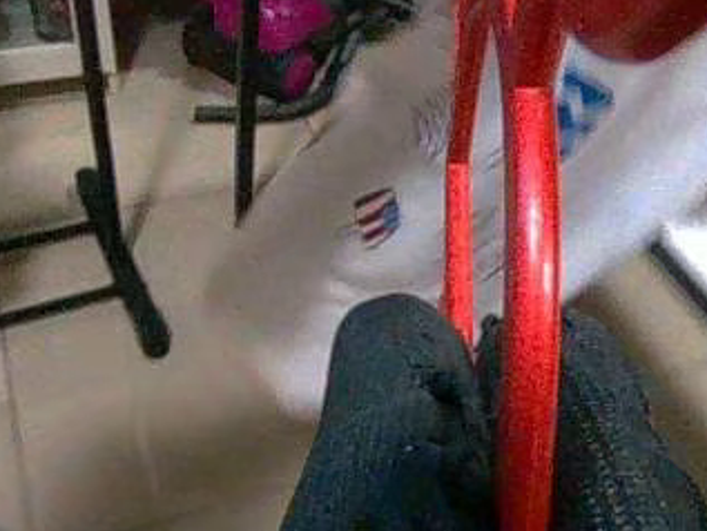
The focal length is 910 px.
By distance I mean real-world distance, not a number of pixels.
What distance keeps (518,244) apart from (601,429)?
15 mm

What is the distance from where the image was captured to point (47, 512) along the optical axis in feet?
3.307

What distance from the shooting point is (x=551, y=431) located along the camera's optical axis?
66 millimetres

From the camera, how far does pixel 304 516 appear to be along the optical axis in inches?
2.61

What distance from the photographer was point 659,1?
0.060 metres

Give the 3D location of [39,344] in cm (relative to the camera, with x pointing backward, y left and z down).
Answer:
(-118.8, 39.9, 10.0)

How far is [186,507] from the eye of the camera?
102.2cm

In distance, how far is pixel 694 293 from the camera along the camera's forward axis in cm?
35.8

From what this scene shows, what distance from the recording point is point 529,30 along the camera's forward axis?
7.4 cm

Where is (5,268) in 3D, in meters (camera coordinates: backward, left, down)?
(-1.278, 0.475, 0.004)

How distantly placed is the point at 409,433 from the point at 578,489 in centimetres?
1.3

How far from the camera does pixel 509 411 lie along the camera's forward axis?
6.6 centimetres

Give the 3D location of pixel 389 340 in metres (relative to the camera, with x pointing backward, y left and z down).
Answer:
(-0.080, -0.003, 0.007)

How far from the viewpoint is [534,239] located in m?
0.071
